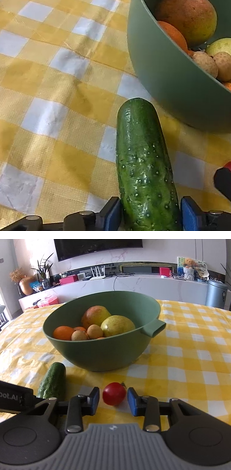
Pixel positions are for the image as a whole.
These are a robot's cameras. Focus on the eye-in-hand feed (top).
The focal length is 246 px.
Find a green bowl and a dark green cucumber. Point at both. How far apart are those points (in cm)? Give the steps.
Green bowl: pixel (183, 88), depth ≈ 16.1 cm
Dark green cucumber: pixel (146, 174), depth ≈ 14.2 cm
Offset in the image plane ≈ 6.0 cm
Depth offset = 16.1 - 14.2 = 1.9 cm
Straight-line distance = sqrt(offset in the image plane^2 + depth offset^2) = sqrt(6.0^2 + 1.9^2) = 6.3 cm
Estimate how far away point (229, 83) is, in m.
0.199
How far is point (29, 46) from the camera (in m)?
0.185
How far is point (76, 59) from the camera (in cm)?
19.9
